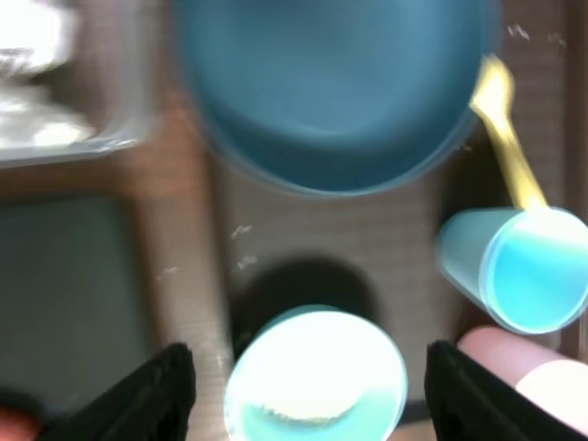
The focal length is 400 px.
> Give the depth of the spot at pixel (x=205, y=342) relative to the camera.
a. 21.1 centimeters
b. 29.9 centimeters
b. 29.9 centimeters
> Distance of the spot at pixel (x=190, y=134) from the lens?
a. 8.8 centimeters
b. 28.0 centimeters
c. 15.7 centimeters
b. 28.0 centimeters
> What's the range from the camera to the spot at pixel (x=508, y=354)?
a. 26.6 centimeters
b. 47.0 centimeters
a. 26.6 centimeters
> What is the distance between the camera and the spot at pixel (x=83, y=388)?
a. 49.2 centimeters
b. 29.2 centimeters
b. 29.2 centimeters
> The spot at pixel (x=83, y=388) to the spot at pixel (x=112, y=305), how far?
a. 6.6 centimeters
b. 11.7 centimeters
a. 6.6 centimeters
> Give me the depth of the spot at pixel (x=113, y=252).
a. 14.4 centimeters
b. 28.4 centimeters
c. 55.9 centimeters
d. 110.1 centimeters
b. 28.4 centimeters
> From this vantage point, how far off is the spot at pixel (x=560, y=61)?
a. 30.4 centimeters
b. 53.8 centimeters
a. 30.4 centimeters
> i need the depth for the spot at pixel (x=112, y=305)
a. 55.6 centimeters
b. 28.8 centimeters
b. 28.8 centimeters
